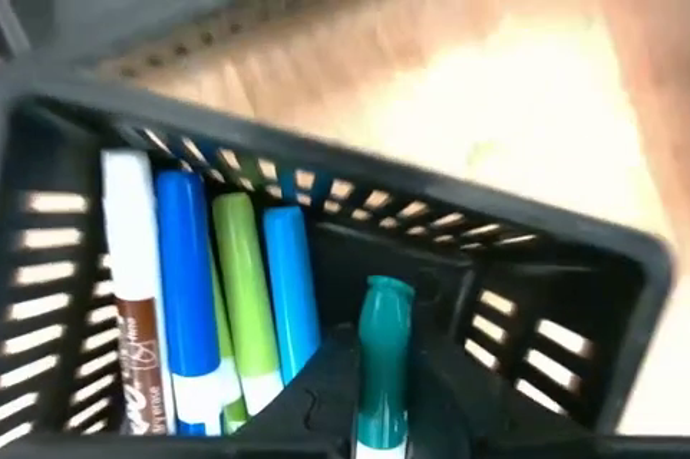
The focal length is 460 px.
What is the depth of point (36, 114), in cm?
8.0
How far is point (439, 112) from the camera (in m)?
0.122
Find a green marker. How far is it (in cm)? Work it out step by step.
Location: (233, 208)
Endpoints: (226, 307), (269, 299)
Apparent span = √((269 − 226)² + (307 − 299)²) = 44 px
Physical span ≈ 1.0 cm
Depth = focal length × physical span ÷ apparent span = 460 × 1.0 ÷ 44 = 10.5 cm
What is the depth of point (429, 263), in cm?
12.5
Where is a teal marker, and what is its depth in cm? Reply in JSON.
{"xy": [382, 320], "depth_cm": 9.0}
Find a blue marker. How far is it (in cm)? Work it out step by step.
Location: (191, 336)
Endpoints: (165, 305), (212, 301)
Apparent span = √((212 − 165)² + (305 − 301)²) = 47 px
Physical span ≈ 1.0 cm
Depth = focal length × physical span ÷ apparent span = 460 × 1.0 ÷ 47 = 9.8 cm
